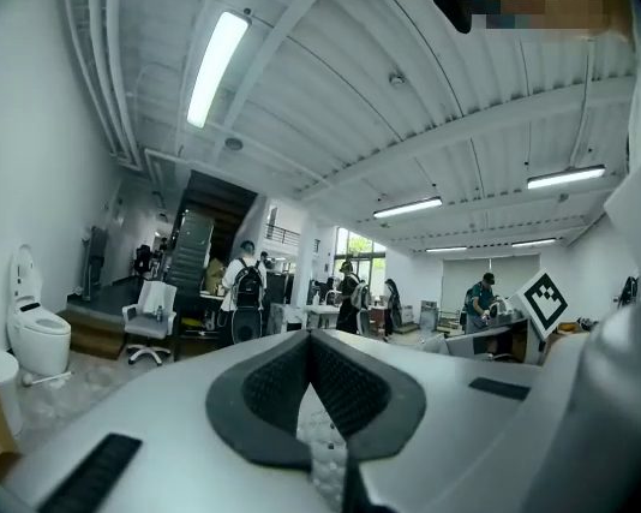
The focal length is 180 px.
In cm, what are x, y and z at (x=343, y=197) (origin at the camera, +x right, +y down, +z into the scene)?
(46.1, -112.8, 335.9)

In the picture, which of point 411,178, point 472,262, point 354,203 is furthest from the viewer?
point 472,262

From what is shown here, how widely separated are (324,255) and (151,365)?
3944mm

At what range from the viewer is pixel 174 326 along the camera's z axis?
63.09 inches

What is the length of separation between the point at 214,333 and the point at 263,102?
108.66 inches

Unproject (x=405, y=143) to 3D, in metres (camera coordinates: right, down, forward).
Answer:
(1.002, -1.281, 1.780)

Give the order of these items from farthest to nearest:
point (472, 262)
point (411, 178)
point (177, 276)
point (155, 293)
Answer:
point (472, 262) → point (411, 178) → point (177, 276) → point (155, 293)

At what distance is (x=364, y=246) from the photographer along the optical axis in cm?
488.2

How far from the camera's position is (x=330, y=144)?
2.032 m

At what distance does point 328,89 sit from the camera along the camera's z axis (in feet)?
4.167

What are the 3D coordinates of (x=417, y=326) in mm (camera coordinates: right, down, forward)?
(3173, 2298, 5473)

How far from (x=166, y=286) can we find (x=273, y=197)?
213.1cm

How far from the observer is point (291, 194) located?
310.7cm

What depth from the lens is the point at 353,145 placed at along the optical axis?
2.016 metres

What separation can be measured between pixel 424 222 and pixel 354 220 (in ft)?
5.240

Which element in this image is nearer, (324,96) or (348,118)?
(324,96)

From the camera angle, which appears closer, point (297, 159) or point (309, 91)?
point (309, 91)

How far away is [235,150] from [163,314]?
234.6 centimetres

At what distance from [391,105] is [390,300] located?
4419 mm

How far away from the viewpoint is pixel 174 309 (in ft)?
5.403

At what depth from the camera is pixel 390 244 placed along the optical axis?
466.2cm

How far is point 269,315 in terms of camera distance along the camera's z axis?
110.09 inches

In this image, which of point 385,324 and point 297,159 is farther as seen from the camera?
point 385,324
